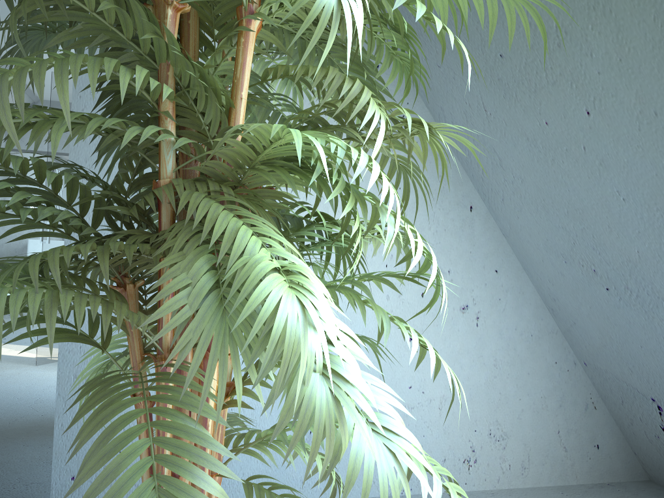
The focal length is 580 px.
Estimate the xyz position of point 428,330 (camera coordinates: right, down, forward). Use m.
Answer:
(0.35, 0.30, 2.11)

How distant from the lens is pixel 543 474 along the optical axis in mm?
2224

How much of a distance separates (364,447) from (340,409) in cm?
8

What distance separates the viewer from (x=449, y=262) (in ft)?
6.98

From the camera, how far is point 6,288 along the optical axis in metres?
0.62

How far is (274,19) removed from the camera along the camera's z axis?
2.93 ft

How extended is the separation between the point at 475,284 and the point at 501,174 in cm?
44

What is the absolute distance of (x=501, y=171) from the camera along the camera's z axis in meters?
1.94

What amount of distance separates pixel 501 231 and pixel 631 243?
0.61m

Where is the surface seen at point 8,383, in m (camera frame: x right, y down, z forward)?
(-0.99, 0.41, 1.77)

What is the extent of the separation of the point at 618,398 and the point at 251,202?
6.34 ft

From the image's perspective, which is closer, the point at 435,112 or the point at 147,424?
the point at 147,424

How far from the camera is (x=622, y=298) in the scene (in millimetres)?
1782

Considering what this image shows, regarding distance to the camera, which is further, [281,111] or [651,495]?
[651,495]

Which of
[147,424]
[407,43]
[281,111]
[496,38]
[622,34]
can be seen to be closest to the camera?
[147,424]

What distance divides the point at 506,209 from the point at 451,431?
83cm

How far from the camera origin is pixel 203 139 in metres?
0.85

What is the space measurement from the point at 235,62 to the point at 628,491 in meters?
2.23

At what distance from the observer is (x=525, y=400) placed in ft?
7.24

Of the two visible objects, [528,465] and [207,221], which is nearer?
[207,221]

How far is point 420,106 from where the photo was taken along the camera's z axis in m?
2.10

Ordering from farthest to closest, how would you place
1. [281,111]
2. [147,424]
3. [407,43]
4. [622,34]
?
[622,34] → [281,111] → [407,43] → [147,424]

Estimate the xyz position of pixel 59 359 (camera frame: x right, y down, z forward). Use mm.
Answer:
(-845, 344, 1795)
